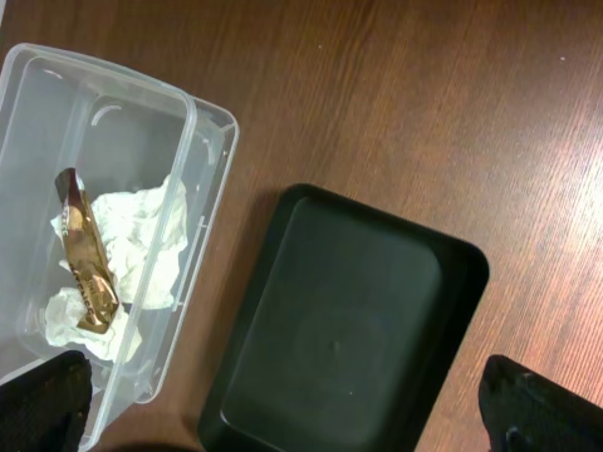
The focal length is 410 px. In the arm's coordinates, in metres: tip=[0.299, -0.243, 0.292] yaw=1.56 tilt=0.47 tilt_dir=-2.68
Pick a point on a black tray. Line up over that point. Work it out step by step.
Black tray: at (366, 288)
Where the gripper would land: (356, 259)
Offset right in the image ≈ 0.009 m
Offset up in the image ≈ -0.027 m
Image right, in the arm's axes = (cos(yaw), sin(yaw)) = (cos(1.56), sin(1.56)) = (0.011, 1.000)
Image up, in the arm's axes = (-sin(yaw), cos(yaw)) = (-1.000, 0.011)
Move = offset right · image right + offset up · image up = 0.009 · (0.011, 1.000) + (-0.027) · (-1.000, 0.011) = (0.027, 0.009) m
New position = tip + move = (0.299, -0.243) + (0.027, 0.009) = (0.326, -0.234) m
Length of the move = √(0.027² + 0.009²) = 0.028 m
Lined up already (within 0.02 m)? 0.028 ≥ 0.02, so no
